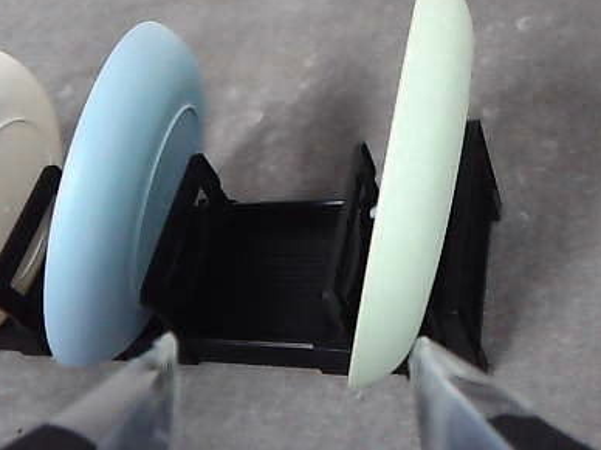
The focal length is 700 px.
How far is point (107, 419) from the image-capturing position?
97 millimetres

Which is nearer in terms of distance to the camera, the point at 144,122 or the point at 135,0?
the point at 144,122

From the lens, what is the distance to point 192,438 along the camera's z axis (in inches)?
16.10

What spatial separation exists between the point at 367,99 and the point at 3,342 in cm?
31.5

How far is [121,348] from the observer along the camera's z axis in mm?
392

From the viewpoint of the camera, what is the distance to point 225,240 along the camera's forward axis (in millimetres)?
474

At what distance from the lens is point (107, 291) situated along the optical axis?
1.103ft

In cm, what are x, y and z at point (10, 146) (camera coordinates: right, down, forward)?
(-18.2, -5.0, 43.8)

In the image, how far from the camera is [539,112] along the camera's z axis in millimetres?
455

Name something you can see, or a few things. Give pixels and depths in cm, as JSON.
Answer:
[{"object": "rack", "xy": [271, 276], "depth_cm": 45.3}]

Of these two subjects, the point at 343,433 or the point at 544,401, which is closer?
the point at 544,401

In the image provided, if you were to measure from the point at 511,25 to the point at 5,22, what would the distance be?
0.585m

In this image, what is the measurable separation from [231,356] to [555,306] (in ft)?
0.616

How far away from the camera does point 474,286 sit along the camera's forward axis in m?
0.366

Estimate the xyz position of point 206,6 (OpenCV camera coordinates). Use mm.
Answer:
(-90, -211, 675)

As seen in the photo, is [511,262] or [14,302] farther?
[14,302]

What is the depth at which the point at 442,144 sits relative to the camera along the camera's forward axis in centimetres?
25.5

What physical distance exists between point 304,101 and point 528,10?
6.99 inches
